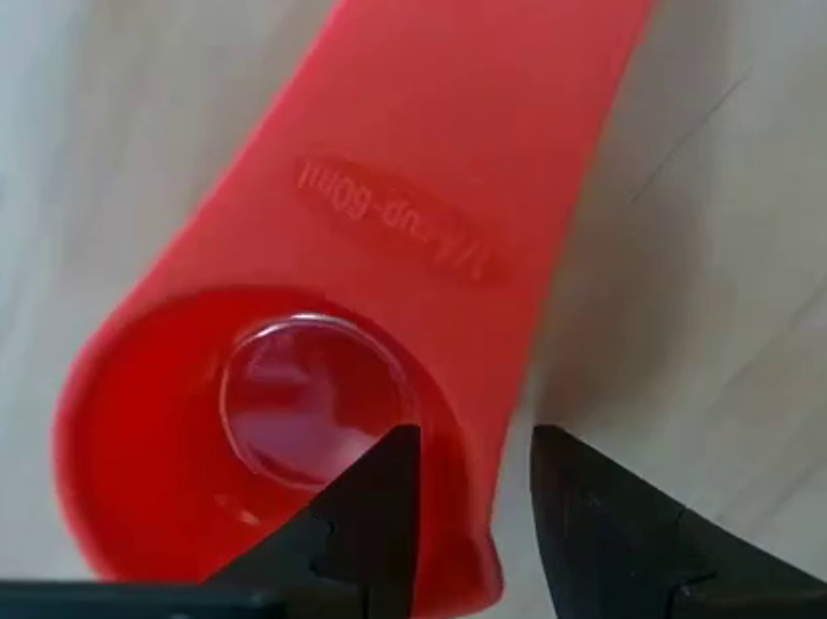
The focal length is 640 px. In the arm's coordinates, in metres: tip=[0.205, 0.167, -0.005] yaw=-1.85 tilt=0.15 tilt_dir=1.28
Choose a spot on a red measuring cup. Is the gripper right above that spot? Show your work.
Red measuring cup: pixel (474, 110)
Where the gripper would land: (483, 456)
Offset right in the picture ≈ -0.001 m
Offset up in the picture ≈ 0.055 m
Picture right, in the arm's axes = (cos(yaw), sin(yaw)) = (cos(-1.85), sin(-1.85)) = (-0.276, -0.961)
Picture up, in the arm's axes = (-sin(yaw), cos(yaw)) = (0.961, -0.276)
Move = offset right × picture right + offset up × picture up = -0.001 × (-0.276, -0.961) + 0.055 × (0.961, -0.276) = (0.053, -0.014) m
New position = tip + move = (0.205, 0.167) + (0.053, -0.014) = (0.258, 0.153) m
Distance to move = √(0.053² + (-0.014)²) = 0.055 m
Lined up (within 0.02 m)? 0.055 ≥ 0.02, so no
